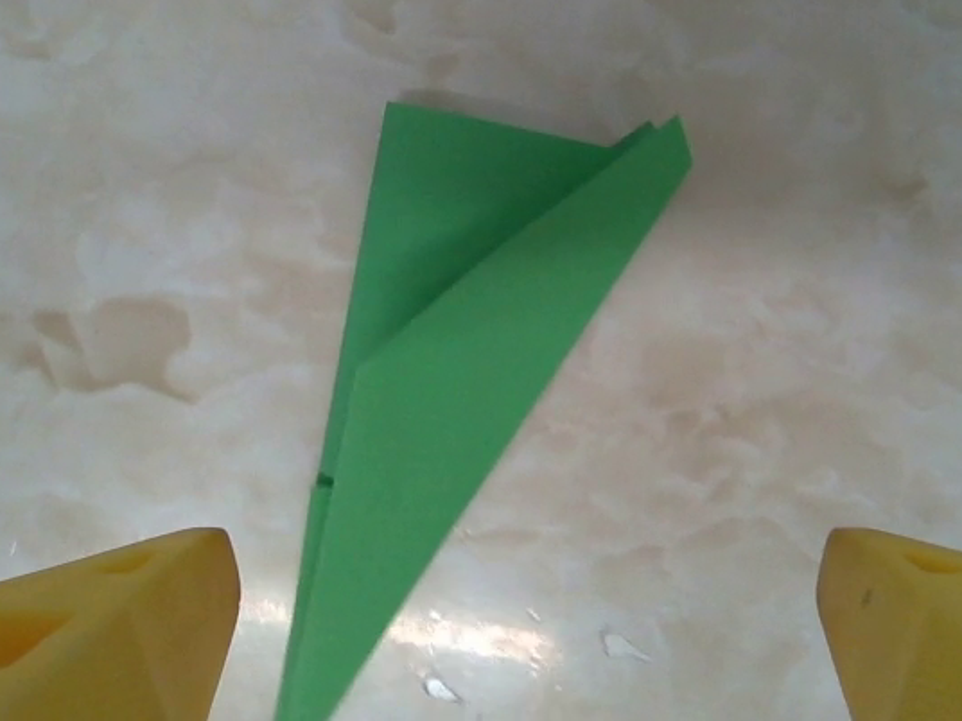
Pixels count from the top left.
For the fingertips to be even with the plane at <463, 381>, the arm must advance 3 in.
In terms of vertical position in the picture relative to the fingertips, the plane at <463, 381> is further up.
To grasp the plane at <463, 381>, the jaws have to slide left.
